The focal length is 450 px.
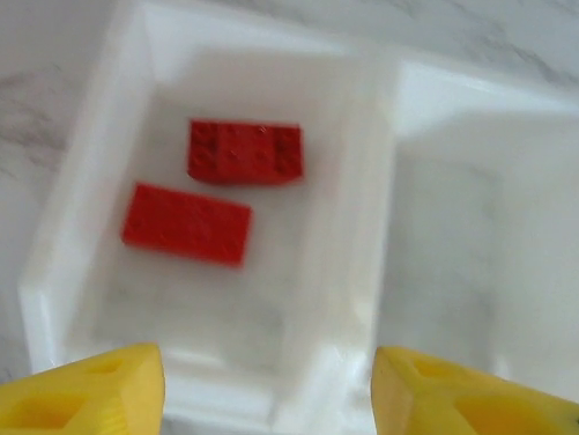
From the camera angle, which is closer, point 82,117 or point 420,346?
point 82,117

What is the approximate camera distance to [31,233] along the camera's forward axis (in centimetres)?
23.6

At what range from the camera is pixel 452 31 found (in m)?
0.324

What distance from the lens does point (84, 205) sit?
178 mm

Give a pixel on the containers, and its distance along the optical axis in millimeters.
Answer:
(197,385), 188 millimeters

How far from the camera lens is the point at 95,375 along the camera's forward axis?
0.245 feet

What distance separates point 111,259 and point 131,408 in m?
0.176

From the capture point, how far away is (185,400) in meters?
0.191

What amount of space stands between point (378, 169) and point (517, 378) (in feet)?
0.460

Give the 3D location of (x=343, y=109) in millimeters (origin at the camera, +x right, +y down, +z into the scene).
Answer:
(25, -51, 217)

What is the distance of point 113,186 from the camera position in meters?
0.213

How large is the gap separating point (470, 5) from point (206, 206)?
0.250 m

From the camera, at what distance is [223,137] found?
245 millimetres

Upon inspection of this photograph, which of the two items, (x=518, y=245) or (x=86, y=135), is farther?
(x=518, y=245)

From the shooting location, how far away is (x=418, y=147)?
0.277 m

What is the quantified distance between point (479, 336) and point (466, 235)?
59 mm

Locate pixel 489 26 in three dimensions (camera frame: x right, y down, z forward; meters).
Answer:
(0.143, -0.137, 0.332)

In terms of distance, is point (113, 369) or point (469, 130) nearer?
point (113, 369)
